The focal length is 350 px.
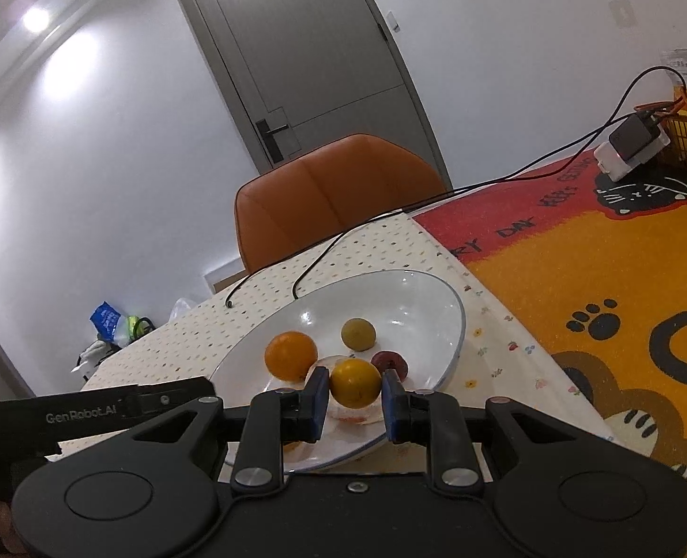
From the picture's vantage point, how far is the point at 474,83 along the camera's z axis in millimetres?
1040

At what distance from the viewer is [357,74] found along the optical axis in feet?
5.061

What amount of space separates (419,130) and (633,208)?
154.4 centimetres

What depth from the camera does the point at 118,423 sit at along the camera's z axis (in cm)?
12.1

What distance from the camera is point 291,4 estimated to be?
4.494ft

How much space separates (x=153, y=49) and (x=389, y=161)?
1579mm

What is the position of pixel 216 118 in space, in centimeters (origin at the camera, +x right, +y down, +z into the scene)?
(-63.9, -80.6, 156.0)

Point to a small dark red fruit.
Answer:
[390, 362]

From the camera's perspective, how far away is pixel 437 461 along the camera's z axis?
61 mm

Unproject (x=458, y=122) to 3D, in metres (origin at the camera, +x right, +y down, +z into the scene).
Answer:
(0.478, -0.669, 1.332)

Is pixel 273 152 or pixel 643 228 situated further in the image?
pixel 273 152

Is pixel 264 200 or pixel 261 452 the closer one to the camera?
pixel 261 452

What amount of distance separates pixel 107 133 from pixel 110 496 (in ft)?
6.853

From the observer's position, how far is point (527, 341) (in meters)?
0.209

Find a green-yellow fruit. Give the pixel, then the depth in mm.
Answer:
[358, 334], 272 mm

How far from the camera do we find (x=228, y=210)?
68.31 inches

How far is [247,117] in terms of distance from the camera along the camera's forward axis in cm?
157.0

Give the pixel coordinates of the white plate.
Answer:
[447,343]

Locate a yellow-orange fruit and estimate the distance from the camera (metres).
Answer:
(355, 384), 0.126 metres

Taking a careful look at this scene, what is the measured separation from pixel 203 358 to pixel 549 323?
14.88 inches
